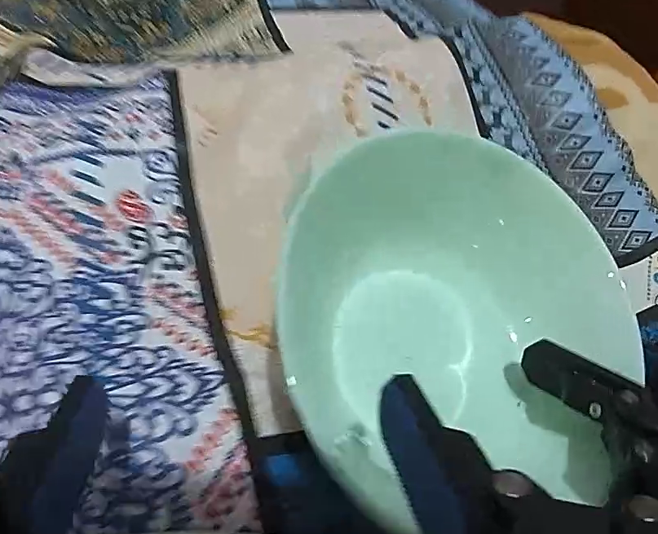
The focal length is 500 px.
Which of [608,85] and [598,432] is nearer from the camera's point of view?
[598,432]

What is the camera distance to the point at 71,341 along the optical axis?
0.499 feet

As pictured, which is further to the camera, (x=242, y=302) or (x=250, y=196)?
(x=250, y=196)

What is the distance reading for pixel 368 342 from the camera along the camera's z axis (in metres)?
0.178

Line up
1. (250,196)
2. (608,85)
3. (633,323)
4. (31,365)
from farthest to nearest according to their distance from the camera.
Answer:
(608,85)
(250,196)
(633,323)
(31,365)

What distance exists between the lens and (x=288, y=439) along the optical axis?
15.3 centimetres

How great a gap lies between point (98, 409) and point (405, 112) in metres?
0.206

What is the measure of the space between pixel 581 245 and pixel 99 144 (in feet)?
0.678

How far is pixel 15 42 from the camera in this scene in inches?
8.96

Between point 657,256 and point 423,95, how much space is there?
0.520ft

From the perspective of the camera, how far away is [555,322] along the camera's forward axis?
189 mm

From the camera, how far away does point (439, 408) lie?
0.176 meters

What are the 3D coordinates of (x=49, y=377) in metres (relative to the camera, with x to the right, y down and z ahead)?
(-0.090, 0.037, 0.143)

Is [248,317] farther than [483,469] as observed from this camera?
Yes

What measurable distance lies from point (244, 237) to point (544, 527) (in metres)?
0.155

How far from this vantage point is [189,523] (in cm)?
13.1

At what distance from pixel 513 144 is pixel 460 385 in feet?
0.500

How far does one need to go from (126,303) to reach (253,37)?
0.213 meters

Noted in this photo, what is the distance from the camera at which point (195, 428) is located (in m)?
0.146

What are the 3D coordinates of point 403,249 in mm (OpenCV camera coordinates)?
(29, -7, 192)

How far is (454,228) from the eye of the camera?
19.5 cm

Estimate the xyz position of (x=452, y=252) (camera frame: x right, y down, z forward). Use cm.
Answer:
(5.0, -0.6, 19.8)

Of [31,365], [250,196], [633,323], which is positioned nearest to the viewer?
[31,365]
